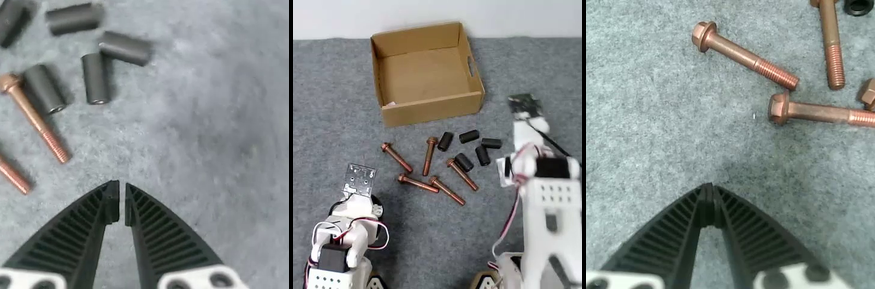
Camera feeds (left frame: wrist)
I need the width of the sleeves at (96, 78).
Best guess: 0.015 m.
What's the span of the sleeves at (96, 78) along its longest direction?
About 0.036 m.
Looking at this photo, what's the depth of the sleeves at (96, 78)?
That's 0.198 m.
